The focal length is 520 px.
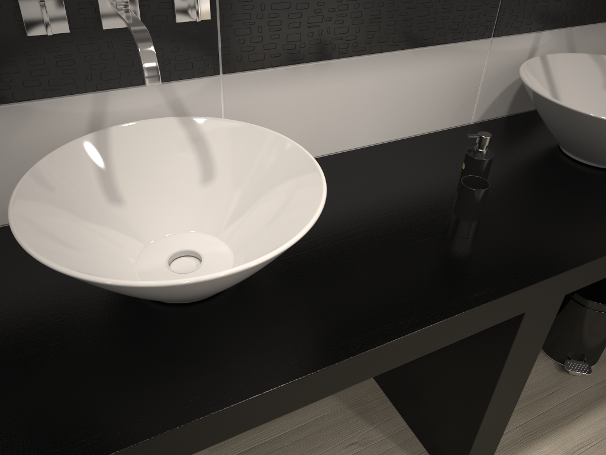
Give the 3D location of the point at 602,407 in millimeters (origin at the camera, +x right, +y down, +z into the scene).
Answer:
(1055, 693, 1846)

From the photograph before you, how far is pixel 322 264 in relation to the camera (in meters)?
1.12

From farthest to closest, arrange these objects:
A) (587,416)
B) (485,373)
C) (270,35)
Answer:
1. (587,416)
2. (485,373)
3. (270,35)

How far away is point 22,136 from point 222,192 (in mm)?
433

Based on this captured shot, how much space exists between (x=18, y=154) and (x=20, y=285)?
0.29m

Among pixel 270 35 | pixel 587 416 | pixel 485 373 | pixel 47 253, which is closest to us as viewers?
pixel 47 253

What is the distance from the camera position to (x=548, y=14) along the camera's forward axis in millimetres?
1635

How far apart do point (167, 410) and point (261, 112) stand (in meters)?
0.78

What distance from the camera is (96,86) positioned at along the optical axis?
3.67ft

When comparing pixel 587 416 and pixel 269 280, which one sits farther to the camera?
pixel 587 416

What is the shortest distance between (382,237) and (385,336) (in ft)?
0.98

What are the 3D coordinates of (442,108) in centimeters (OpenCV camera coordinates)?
(44, -32, 164)

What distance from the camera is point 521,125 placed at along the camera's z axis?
1.74 metres

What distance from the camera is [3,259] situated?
1091 mm

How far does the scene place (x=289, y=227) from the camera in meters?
0.97

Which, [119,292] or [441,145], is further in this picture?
[441,145]

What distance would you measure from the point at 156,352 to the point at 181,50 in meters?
0.65

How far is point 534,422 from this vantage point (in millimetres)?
1787

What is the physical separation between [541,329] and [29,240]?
1105 millimetres

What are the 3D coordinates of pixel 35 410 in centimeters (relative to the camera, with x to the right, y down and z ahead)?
(-41, 31, 81)

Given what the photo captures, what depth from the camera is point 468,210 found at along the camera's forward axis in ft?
3.84

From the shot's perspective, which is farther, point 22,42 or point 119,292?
point 22,42

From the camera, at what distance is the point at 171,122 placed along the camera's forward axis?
118 cm
